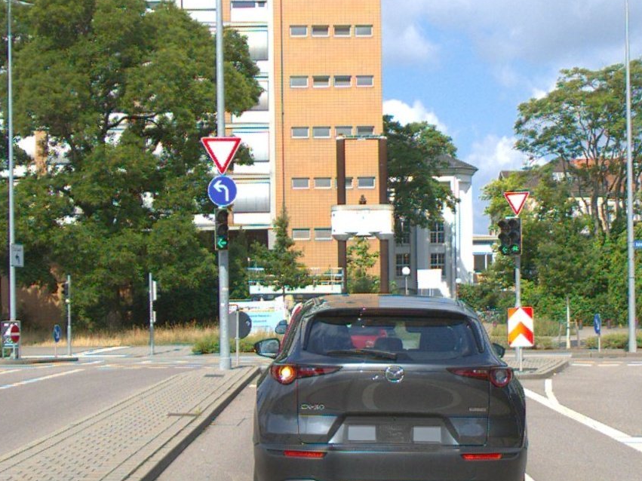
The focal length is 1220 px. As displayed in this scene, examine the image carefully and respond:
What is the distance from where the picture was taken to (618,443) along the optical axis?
1311 centimetres

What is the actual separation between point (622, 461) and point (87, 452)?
199 inches

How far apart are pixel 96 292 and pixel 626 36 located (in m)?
34.4

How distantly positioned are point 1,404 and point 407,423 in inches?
501

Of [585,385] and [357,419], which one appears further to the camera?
[585,385]

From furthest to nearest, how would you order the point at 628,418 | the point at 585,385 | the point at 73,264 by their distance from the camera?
the point at 73,264 → the point at 585,385 → the point at 628,418

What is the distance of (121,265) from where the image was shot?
62661mm

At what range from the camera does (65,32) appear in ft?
213

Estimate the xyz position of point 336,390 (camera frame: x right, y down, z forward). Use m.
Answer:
(0.09, 0.85, 7.25)

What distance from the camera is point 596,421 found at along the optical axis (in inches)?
621

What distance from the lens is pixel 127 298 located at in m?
77.4

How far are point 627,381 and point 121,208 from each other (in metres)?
45.3

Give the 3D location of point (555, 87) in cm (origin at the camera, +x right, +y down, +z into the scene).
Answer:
(1509, -938, 7829)

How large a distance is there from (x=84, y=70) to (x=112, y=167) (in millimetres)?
5302

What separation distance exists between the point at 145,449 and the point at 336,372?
457 cm

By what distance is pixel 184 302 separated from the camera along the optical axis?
70.3 m

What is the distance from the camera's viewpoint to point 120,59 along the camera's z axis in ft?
223

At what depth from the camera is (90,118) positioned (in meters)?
62.5

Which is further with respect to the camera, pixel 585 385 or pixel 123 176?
pixel 123 176

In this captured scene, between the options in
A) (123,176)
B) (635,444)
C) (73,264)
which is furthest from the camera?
(123,176)

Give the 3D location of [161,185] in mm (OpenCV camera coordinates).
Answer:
(-8561, -2780, 65848)

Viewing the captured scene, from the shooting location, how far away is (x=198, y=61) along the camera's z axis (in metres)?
68.1
